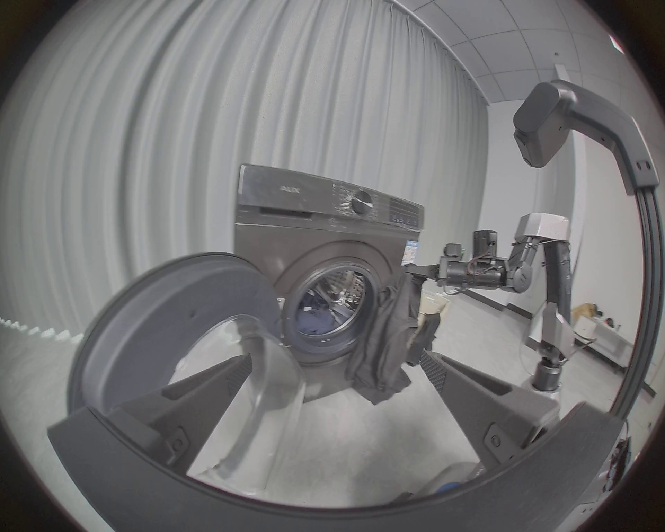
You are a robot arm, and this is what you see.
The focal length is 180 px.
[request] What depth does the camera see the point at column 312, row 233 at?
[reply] 42.2 cm
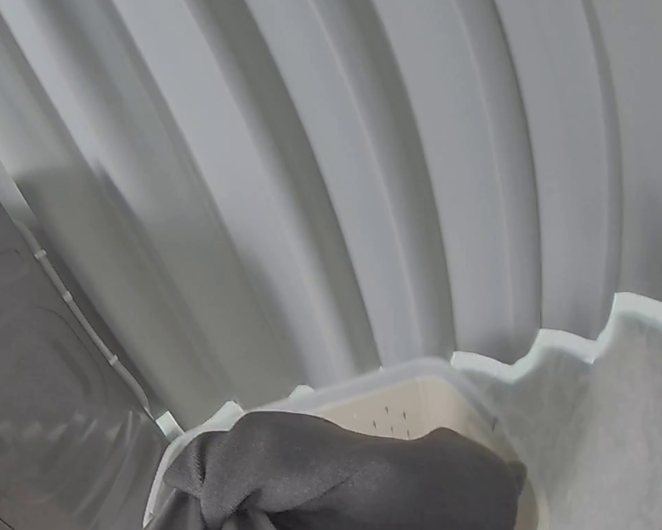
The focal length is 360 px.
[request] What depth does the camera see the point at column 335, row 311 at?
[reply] 71.6 cm
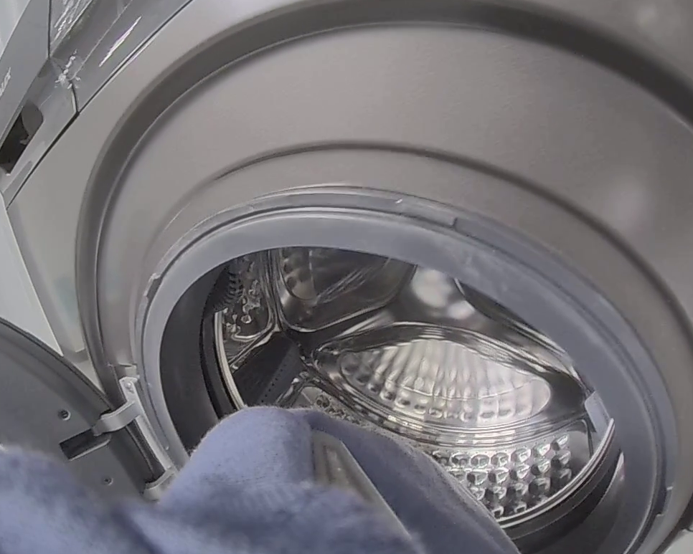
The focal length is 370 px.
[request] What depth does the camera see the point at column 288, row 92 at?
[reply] 13.0 cm
